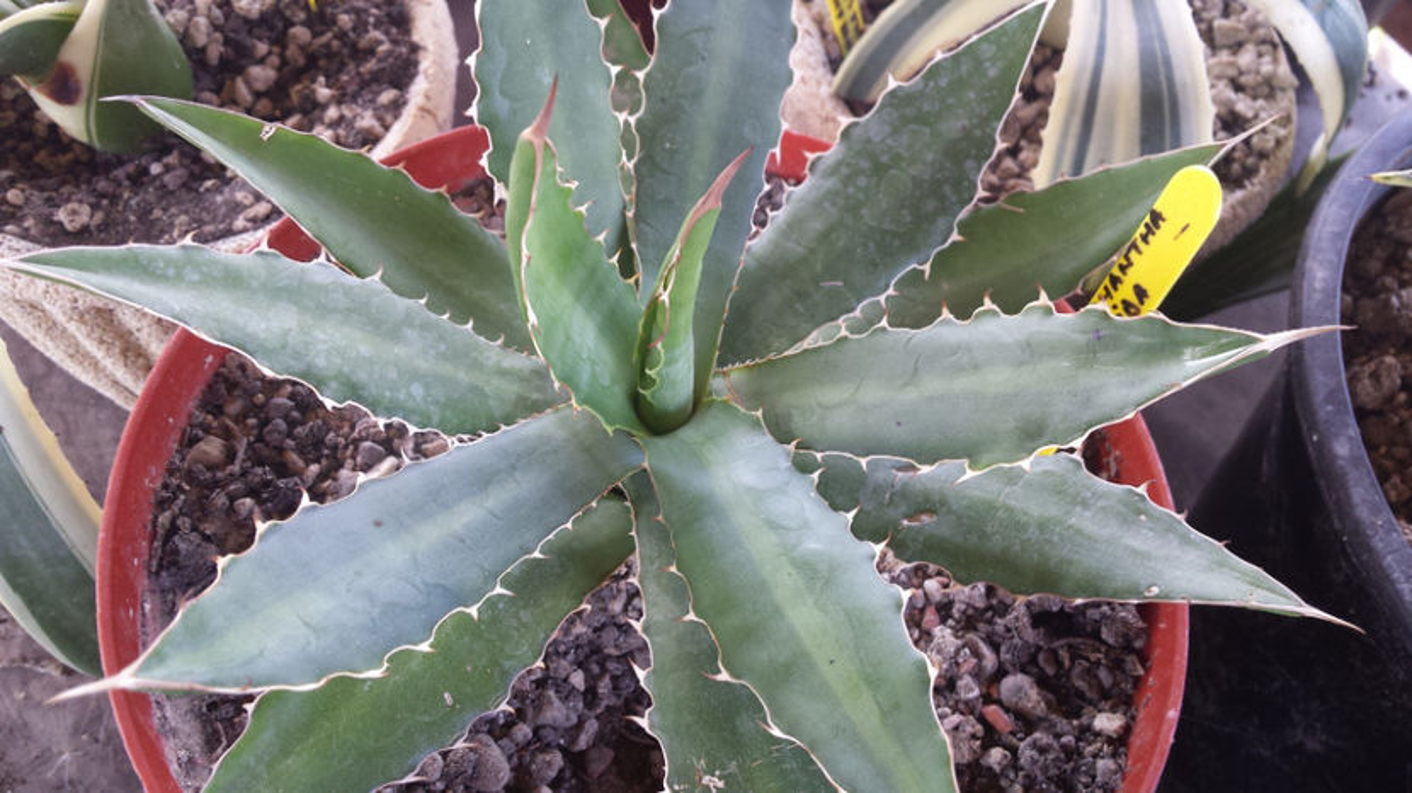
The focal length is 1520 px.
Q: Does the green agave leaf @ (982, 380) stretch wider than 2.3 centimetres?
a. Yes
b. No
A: a.
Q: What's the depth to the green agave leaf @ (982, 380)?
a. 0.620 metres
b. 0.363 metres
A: b.
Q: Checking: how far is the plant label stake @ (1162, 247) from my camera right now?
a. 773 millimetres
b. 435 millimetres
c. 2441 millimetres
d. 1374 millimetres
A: b.
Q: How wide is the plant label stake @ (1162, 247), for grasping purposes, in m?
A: 0.017 metres
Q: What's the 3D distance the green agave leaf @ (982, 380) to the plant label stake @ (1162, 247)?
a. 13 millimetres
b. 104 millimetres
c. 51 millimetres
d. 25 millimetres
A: b.
